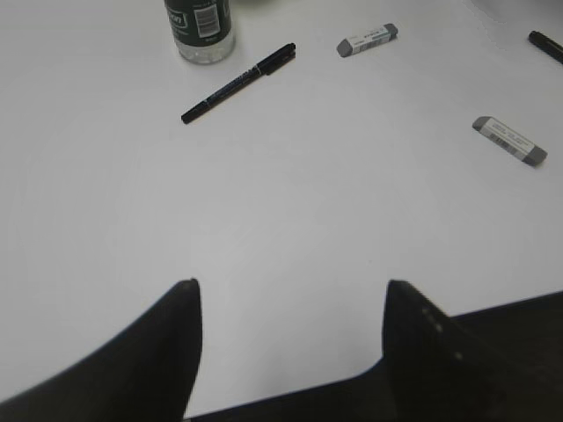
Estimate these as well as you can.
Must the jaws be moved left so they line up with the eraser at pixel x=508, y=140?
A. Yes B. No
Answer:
B
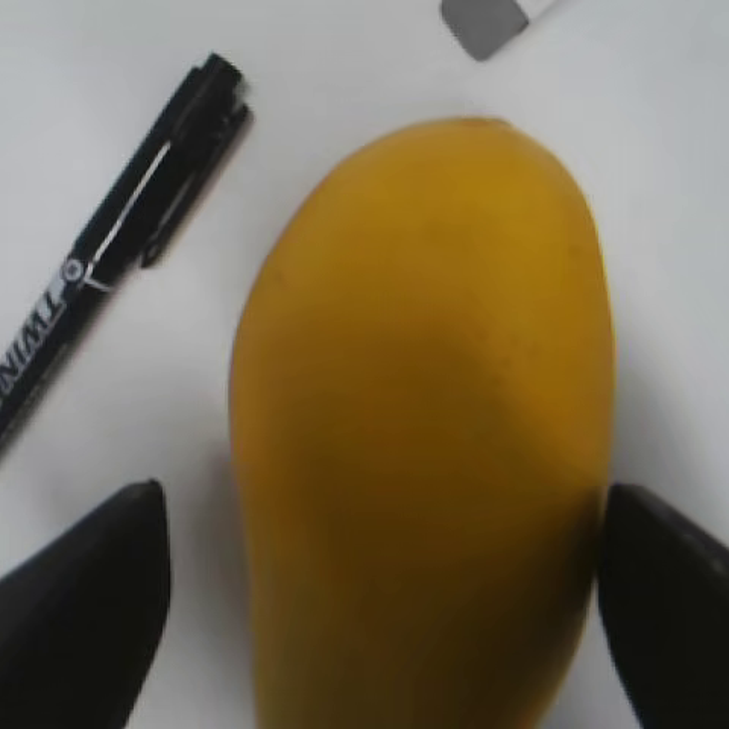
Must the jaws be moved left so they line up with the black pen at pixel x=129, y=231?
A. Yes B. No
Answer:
A
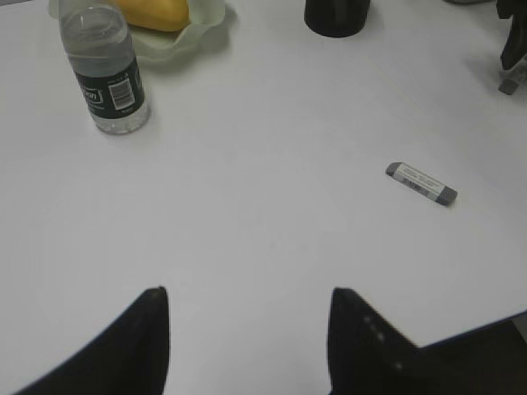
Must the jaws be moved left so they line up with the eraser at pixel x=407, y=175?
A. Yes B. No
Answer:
B
